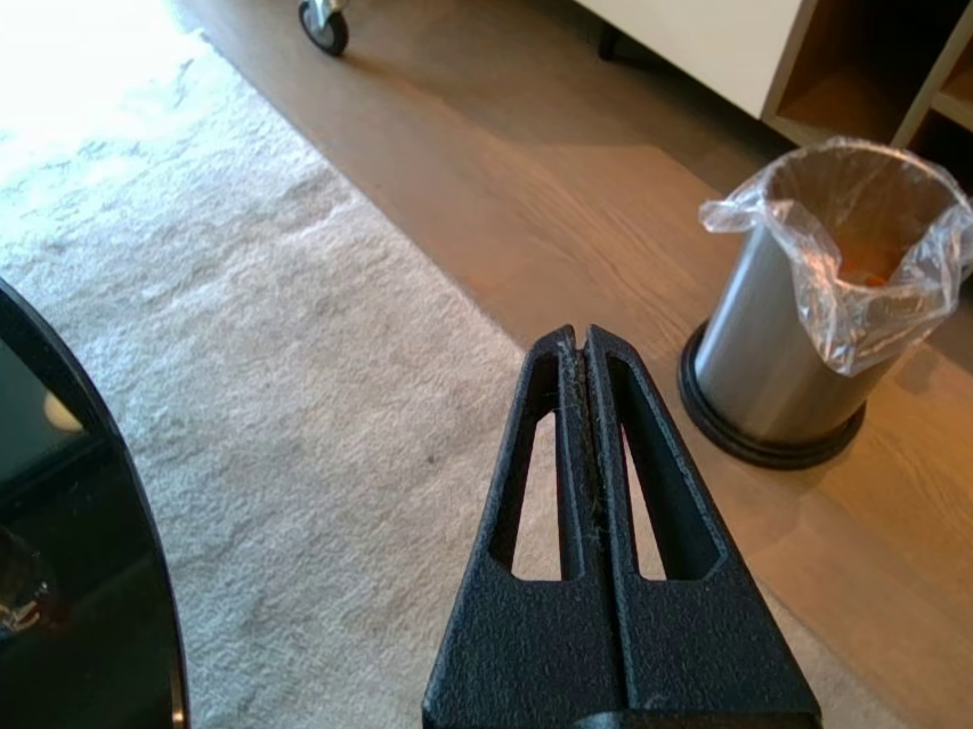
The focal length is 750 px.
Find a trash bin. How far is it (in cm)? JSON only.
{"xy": [867, 228], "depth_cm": 78.4}
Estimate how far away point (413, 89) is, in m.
1.255
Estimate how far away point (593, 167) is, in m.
1.162
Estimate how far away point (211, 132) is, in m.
1.180
